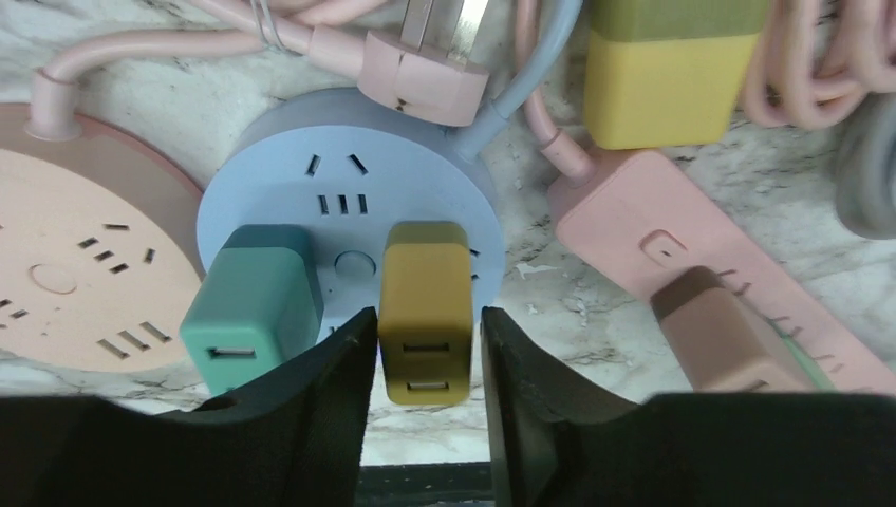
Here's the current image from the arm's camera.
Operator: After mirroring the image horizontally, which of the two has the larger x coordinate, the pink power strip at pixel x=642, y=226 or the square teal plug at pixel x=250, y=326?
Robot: The square teal plug.
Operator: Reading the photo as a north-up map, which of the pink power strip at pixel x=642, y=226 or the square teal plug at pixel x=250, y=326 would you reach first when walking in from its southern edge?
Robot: The square teal plug.
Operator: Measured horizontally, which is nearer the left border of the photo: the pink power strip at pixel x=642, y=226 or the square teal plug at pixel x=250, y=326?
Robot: The square teal plug.
